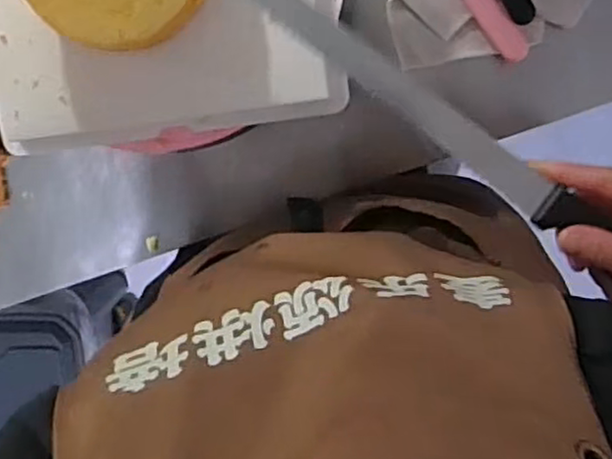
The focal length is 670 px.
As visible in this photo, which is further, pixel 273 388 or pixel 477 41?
pixel 477 41

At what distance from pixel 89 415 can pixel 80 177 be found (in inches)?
15.53

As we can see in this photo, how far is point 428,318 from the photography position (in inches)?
12.35

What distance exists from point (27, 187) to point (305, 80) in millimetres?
338

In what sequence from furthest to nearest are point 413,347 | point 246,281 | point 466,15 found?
point 466,15
point 246,281
point 413,347

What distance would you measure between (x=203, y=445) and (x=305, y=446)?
0.046m

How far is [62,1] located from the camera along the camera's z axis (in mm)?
462

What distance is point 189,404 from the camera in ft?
1.024

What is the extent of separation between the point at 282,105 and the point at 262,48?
0.045 metres

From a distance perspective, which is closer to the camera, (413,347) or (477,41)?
(413,347)

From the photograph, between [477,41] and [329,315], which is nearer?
[329,315]

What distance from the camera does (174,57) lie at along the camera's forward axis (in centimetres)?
49.3

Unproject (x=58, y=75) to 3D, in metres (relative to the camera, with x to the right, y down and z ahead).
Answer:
(-0.185, -0.117, 0.504)

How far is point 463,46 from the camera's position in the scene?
0.597 m

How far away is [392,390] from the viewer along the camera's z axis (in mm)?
283

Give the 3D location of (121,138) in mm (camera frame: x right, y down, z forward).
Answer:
(-145, -74, 535)

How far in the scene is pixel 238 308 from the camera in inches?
13.73

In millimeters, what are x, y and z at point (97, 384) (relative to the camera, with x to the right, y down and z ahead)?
(-98, 71, 335)

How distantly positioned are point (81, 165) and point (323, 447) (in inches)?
18.68

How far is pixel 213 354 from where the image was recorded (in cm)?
32.9

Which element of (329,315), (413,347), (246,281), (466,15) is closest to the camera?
(413,347)

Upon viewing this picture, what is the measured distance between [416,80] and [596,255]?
12.13 inches

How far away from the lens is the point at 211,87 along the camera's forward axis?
19.87 inches
